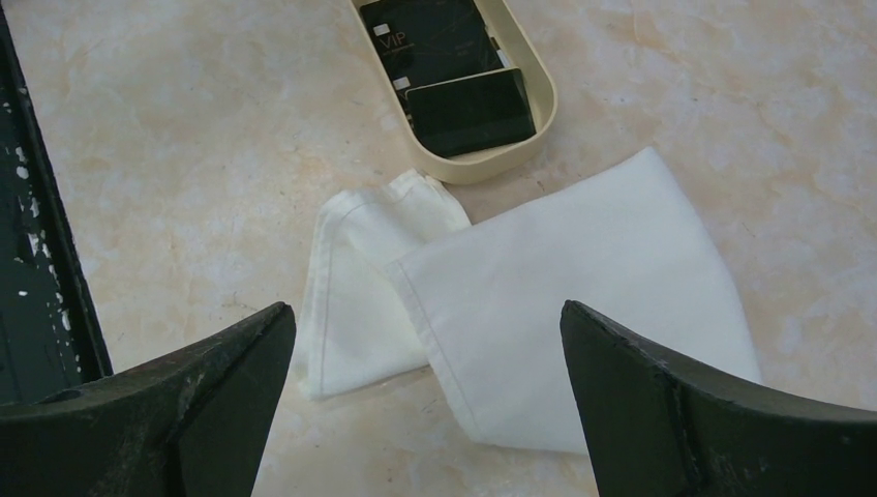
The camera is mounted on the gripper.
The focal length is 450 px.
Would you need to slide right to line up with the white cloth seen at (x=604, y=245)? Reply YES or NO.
YES
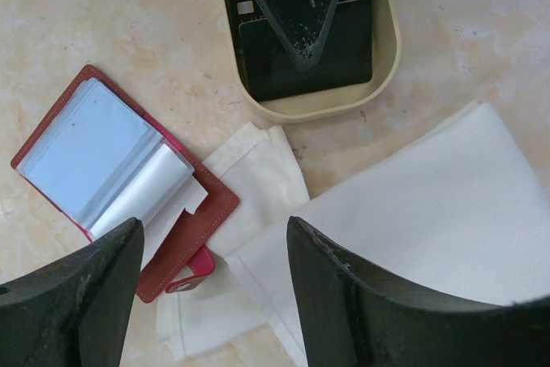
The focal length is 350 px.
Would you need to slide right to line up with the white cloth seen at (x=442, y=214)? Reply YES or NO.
YES
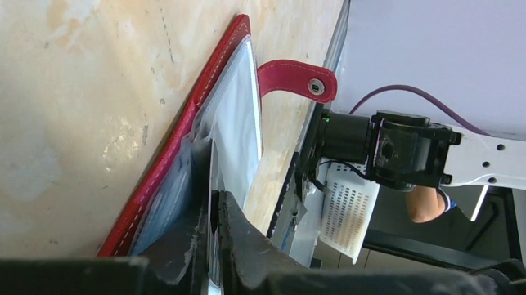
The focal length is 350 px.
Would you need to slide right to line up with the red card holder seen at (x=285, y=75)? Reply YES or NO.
YES
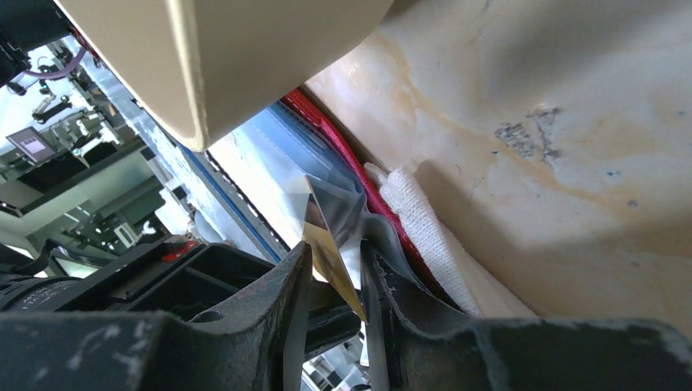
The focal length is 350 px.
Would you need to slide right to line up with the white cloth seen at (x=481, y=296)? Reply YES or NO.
YES
